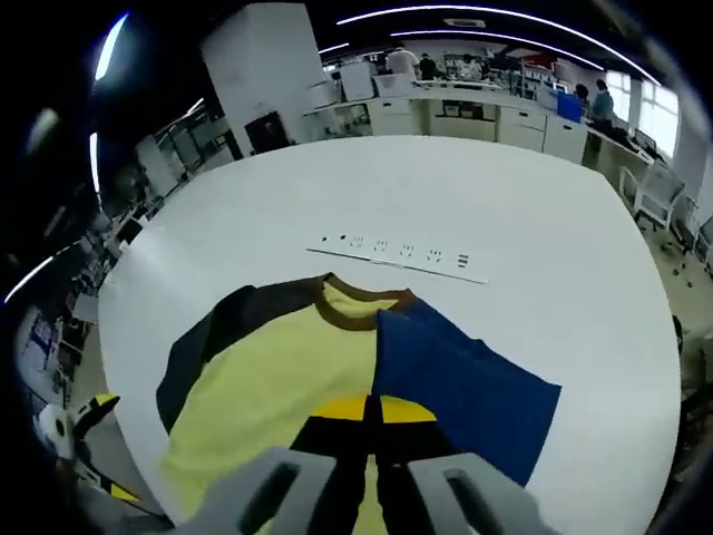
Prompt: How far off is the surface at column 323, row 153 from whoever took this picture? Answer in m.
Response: I'd say 0.720 m.

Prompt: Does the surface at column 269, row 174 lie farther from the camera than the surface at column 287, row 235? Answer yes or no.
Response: Yes

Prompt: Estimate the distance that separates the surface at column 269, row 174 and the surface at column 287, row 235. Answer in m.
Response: Roughly 0.456 m in a straight line.

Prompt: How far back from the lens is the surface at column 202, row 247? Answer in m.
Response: 0.499 m.

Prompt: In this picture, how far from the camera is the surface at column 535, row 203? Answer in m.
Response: The camera is 0.371 m from the surface at column 535, row 203.

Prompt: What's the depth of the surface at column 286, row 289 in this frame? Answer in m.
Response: Looks like 0.337 m.

